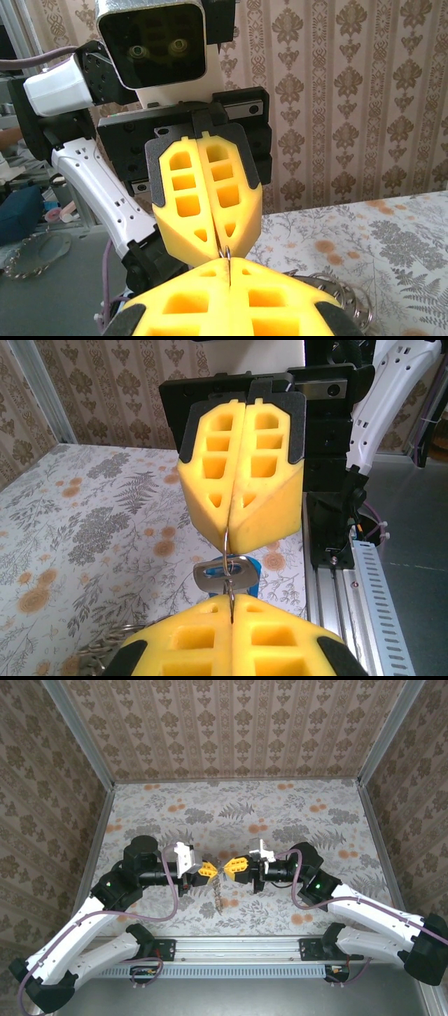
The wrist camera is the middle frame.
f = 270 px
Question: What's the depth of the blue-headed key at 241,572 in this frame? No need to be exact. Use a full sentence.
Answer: Seen from the camera, the blue-headed key at 241,572 lies at a depth of 0.10 m.

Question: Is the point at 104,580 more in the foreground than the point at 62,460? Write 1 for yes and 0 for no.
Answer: 1

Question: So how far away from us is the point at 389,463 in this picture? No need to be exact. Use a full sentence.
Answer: The image puts the point at 389,463 at a depth of 0.70 m.

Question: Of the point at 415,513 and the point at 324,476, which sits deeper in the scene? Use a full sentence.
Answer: For the point at 415,513 versus the point at 324,476, the deeper object is the point at 415,513.

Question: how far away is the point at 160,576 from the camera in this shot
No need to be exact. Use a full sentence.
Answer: The camera is separated from the point at 160,576 by 0.46 m.

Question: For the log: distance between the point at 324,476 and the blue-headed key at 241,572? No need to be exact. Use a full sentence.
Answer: The distance separating the point at 324,476 and the blue-headed key at 241,572 is roughly 0.09 m.

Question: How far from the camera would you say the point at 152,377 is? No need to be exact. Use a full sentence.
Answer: The point at 152,377 sits 0.71 m from the camera.

